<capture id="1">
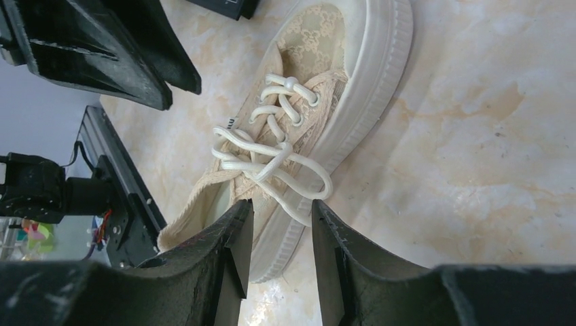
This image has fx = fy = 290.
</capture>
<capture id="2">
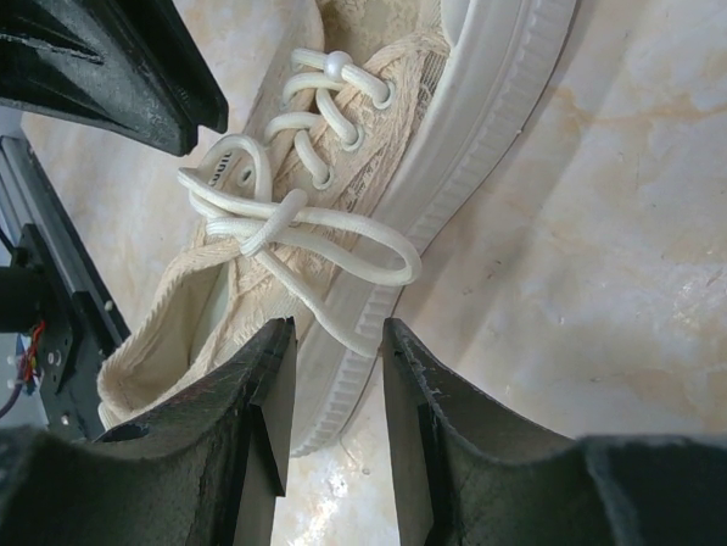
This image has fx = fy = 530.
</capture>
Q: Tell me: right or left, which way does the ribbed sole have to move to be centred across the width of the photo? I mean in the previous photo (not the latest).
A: Left.
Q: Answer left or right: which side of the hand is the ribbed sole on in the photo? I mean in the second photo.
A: Right.
